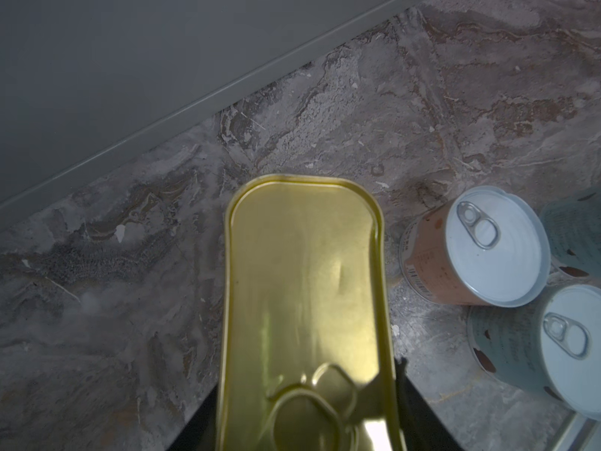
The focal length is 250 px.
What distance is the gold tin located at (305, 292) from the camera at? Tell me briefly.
Roughly 3 inches from the viewpoint.
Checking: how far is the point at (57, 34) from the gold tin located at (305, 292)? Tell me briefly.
I'd say 6 inches.
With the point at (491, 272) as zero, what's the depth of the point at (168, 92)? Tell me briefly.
Approximately 1 inch.
